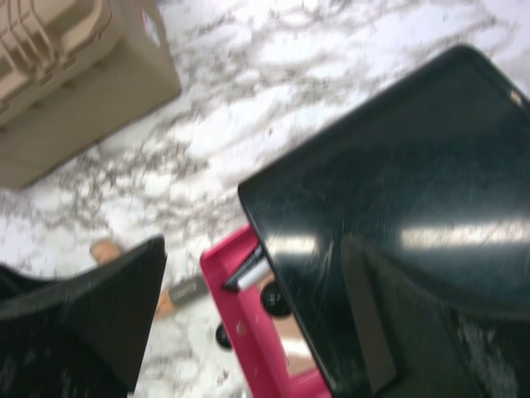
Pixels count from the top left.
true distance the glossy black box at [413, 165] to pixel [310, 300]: 4.2 inches
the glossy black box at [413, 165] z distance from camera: 8.0 inches
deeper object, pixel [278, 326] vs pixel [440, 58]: pixel [278, 326]
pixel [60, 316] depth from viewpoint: 2.9 inches
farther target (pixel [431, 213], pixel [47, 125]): pixel [47, 125]
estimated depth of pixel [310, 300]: 8.3 inches
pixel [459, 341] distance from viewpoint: 2.4 inches
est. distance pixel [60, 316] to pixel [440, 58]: 10.0 inches
